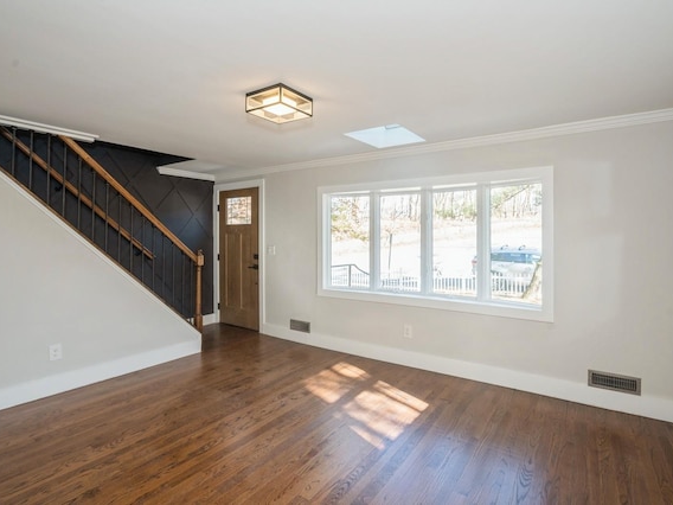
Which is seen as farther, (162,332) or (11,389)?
(162,332)

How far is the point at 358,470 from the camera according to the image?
234cm

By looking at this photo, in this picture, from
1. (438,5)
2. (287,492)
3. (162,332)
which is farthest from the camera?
(162,332)

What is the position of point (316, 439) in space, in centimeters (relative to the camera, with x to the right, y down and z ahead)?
(-13, 131, 269)

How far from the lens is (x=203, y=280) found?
5986mm

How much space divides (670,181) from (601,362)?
1513 mm

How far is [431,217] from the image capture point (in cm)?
409

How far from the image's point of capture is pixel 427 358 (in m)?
4.02

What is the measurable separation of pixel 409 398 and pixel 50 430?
108 inches

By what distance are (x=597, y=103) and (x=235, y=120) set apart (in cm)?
275

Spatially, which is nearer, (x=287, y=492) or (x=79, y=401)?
(x=287, y=492)

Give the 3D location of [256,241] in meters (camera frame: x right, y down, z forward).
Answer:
(-1.15, -0.16, 5.56)

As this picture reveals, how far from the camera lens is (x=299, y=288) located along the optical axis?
511cm

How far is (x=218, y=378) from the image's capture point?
383 cm

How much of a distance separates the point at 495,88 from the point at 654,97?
3.82ft

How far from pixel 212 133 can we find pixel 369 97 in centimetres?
169

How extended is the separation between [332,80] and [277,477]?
2408mm

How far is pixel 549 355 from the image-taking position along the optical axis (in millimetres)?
3338

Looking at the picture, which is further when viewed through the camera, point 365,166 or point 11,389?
point 365,166

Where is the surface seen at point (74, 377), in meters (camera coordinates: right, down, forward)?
(-2.43, 1.16, 3.64)

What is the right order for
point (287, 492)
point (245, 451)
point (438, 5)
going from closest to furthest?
point (438, 5), point (287, 492), point (245, 451)

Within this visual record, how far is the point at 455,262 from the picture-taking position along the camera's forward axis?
13.0 feet

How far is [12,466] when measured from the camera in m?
2.43
